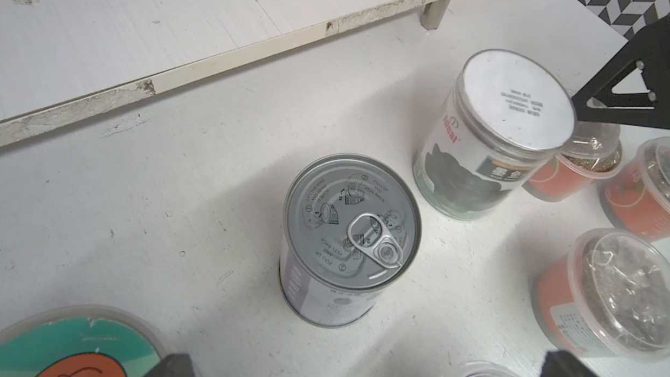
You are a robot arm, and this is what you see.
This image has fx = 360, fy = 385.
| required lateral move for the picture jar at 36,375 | Left. |
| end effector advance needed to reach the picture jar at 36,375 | 1.9 cm. |
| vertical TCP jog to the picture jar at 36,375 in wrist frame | Down 3.6 cm. |
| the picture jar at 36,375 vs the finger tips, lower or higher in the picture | Lower. |
